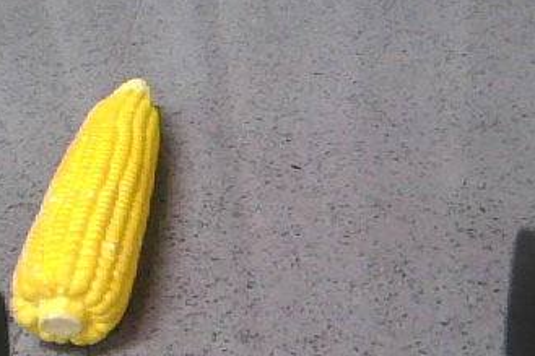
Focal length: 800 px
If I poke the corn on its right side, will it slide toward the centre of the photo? No.
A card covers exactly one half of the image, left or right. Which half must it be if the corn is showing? Right.
